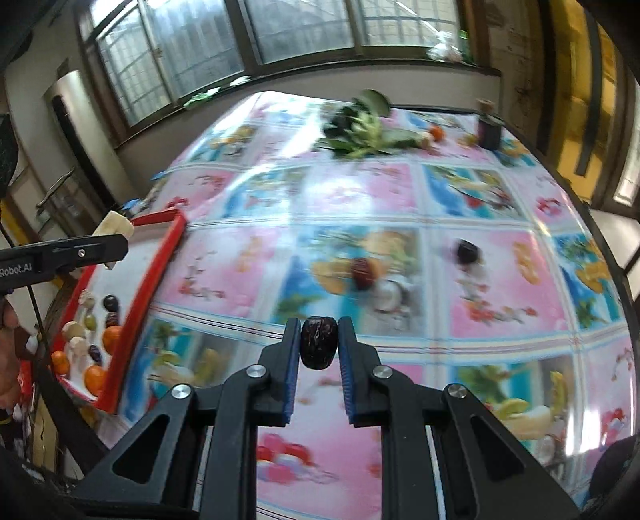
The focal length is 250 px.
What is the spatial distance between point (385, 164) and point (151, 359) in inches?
15.72

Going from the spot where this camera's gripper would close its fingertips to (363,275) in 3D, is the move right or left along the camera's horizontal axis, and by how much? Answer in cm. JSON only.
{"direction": "right", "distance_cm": 3.8}

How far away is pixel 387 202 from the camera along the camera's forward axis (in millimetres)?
282

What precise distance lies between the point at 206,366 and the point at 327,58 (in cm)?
145.5

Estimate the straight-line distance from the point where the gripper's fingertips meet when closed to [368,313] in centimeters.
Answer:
7.9

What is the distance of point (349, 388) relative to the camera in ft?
0.237

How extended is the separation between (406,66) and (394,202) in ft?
3.735

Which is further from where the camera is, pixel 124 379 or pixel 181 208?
pixel 181 208

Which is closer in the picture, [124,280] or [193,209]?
[124,280]

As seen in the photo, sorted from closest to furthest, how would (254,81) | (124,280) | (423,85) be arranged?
(124,280), (423,85), (254,81)

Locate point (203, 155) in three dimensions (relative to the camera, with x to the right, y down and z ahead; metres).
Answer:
(-0.235, -0.224, 0.433)

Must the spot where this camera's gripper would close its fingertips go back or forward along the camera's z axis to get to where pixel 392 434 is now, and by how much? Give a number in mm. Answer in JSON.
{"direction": "back", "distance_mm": 80}

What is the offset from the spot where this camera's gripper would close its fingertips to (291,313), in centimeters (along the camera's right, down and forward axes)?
(-2.4, 0.7, 8.2)

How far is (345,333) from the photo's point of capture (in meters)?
0.101

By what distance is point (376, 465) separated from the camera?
0.118m

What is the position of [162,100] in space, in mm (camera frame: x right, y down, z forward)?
(-1182, -1248, 1288)

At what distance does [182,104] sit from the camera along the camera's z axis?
1252 mm

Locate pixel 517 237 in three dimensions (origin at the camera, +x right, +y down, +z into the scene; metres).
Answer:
(0.222, -0.030, 0.206)

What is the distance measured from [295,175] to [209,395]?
1.146 feet

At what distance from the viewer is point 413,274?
21.1 cm

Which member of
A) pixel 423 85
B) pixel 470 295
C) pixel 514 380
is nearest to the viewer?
pixel 514 380

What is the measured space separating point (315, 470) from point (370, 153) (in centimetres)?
41.6

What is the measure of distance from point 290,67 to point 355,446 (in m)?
1.556

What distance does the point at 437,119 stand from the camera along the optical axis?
0.452 metres

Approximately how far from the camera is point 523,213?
0.225m

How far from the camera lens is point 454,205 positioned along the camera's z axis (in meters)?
0.257

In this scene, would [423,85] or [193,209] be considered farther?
[423,85]
